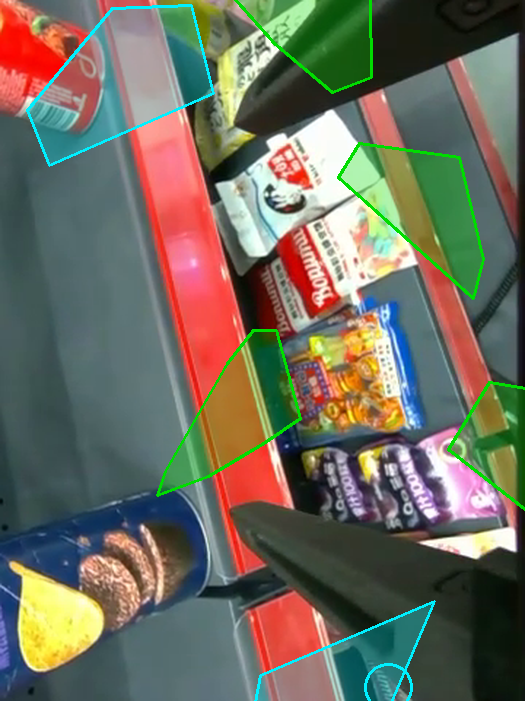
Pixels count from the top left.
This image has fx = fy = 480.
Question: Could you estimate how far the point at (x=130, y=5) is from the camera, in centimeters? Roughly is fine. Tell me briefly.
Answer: Looks like 33 centimeters.

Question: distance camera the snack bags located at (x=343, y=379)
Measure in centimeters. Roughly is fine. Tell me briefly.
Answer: It's about 64 centimeters away.

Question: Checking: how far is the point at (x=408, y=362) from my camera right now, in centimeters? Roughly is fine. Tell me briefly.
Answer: 60 centimeters, roughly.

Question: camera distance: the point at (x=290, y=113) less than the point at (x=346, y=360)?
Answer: Yes

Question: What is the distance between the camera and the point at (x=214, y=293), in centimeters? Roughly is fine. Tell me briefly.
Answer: 29 centimeters from the camera.

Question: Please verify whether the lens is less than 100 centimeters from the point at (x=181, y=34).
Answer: Yes

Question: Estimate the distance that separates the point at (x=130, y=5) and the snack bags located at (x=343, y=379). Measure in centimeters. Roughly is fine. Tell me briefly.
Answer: Estimated: 46 centimeters.

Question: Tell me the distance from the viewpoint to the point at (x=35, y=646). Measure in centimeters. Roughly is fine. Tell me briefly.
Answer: Looks like 20 centimeters.

